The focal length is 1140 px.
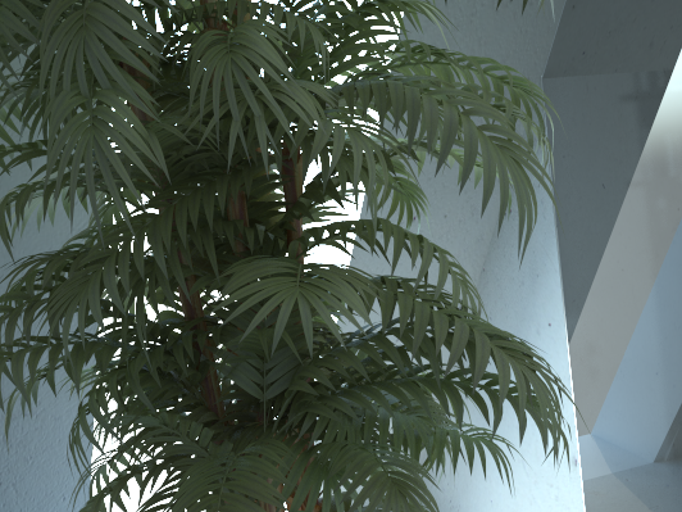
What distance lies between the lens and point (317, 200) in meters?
1.47

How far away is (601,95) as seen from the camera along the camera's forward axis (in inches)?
105

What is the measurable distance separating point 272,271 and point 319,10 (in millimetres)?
545

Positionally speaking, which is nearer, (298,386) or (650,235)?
(298,386)

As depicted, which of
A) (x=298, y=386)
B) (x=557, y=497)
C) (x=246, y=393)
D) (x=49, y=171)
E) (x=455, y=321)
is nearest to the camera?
(x=49, y=171)

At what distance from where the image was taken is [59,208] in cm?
248

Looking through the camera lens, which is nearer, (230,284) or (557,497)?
(230,284)

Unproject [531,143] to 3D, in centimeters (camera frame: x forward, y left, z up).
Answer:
(166, -28, 16)

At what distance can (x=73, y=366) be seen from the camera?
1404mm

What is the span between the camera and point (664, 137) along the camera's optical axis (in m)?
2.50

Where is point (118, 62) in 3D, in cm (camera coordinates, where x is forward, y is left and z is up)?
(142, 28, 24)

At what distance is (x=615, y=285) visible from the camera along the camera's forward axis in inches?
106

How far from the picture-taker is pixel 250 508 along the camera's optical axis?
48.6 inches

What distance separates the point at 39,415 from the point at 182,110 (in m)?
1.30

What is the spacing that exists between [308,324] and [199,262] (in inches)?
19.3

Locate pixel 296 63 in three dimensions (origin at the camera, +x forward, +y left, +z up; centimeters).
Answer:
(160, 6, 27)

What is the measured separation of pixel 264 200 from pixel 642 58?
4.06 feet

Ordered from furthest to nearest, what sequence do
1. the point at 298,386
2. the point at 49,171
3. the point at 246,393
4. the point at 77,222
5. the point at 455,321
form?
the point at 77,222, the point at 246,393, the point at 298,386, the point at 455,321, the point at 49,171

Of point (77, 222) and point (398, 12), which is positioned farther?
point (77, 222)

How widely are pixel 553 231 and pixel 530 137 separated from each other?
127 centimetres

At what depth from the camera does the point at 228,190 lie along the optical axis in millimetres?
1559

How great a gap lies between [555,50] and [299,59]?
1.34 metres

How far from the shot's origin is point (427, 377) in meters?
1.40
